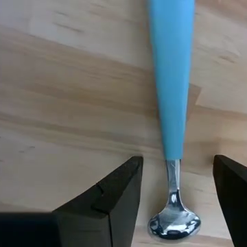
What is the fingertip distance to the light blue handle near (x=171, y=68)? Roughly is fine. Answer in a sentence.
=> The fingertips are 51mm from the light blue handle near (x=171, y=68).
